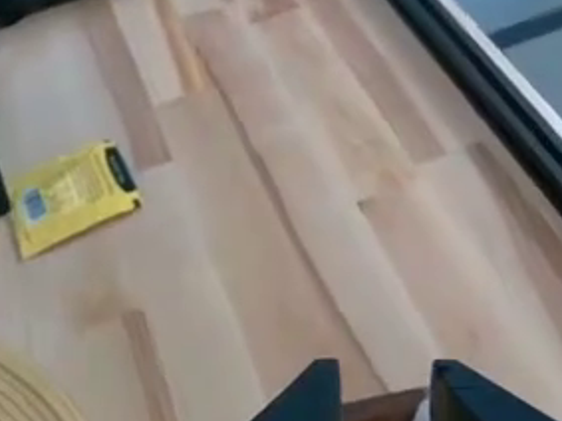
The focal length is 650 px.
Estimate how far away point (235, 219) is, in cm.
37.4
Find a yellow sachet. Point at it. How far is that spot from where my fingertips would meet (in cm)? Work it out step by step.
Where the fingertips would meet: at (397, 397), depth ≈ 10.9 cm
Yellow sachet: at (76, 191), depth ≈ 39.4 cm
Forward = object depth - fingertip depth = 39.4 - 10.9 = 28.5 cm
Right of the fingertips ≈ -16.7 cm
Down from the fingertips ≈ -7.6 cm
Straight-line distance = √(forward² + right² + down²) = √(28.5² + (-16.7)² + (-7.6)²) = 33.9 cm
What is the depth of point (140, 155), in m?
0.408
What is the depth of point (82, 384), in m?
0.326
